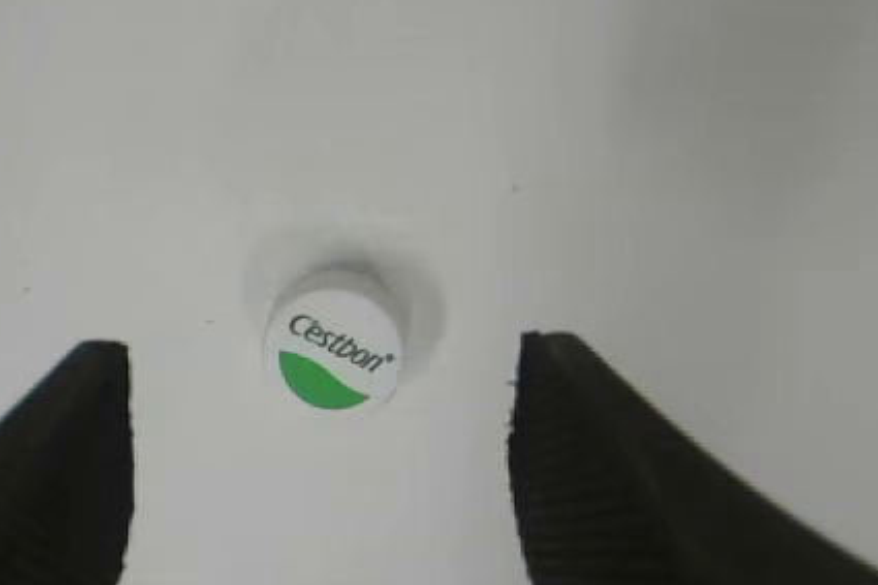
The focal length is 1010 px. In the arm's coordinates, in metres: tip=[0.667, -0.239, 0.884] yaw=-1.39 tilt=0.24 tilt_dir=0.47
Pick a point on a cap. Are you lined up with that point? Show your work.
Cap: at (335, 346)
Going straight down, the gripper lands at: (341, 288)
Gap right in the image ≈ -0.001 m
Gap up in the image ≈ -0.010 m
Image right, in the arm's axes = (cos(yaw), sin(yaw)) = (cos(-1.39), sin(-1.39)) = (0.180, -0.984)
Image up, in the arm's axes = (-sin(yaw), cos(yaw)) = (0.984, 0.180)
Move = gap right · image right + gap up · image up = -0.001 · (0.180, -0.984) + (-0.010) · (0.984, 0.180) = (-0.010, -0.001) m
Goal = tip + move = (0.667, -0.239) + (-0.010, -0.001) = (0.657, -0.240) m
Length of the move = √((-0.010)² + (-0.001)²) = 0.010 m
Lined up (within 0.02 m)? 0.010 < 0.02, so yes
